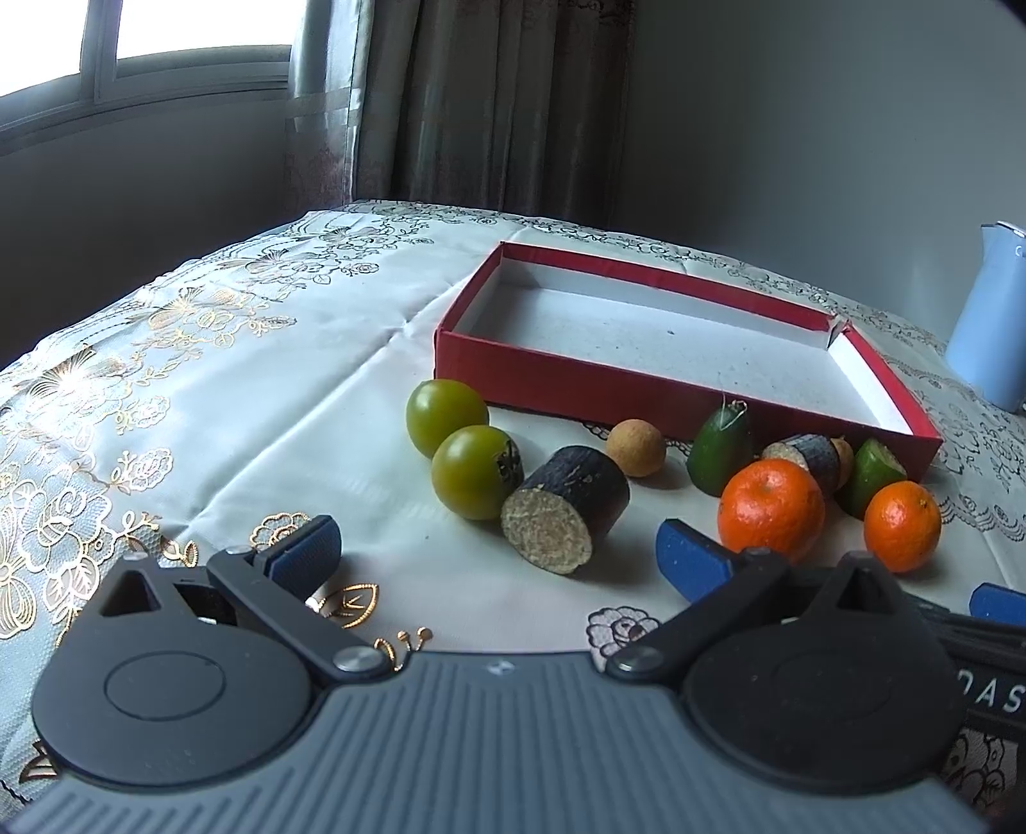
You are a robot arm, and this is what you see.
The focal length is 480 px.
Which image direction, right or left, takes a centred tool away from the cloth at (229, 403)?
right
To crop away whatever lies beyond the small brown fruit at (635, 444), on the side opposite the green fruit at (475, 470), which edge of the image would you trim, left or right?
right
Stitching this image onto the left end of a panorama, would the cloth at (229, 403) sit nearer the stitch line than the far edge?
no
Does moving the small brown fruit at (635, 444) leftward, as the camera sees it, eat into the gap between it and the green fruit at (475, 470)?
yes
